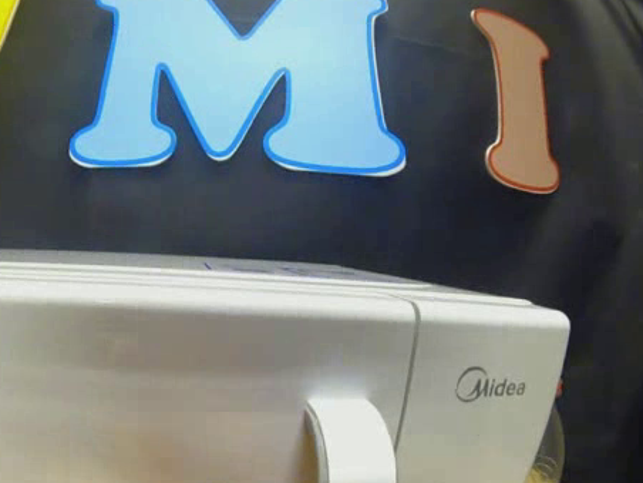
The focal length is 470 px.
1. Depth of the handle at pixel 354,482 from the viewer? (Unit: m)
0.100 meters.
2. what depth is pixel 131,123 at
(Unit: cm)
43.7 centimeters.
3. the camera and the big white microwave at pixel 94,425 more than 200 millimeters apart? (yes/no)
No.
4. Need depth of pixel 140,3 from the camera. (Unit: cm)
45.3 centimeters.
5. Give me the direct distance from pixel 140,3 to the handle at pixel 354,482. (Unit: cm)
56.7 centimeters.
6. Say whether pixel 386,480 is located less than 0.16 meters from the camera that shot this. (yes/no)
Yes.
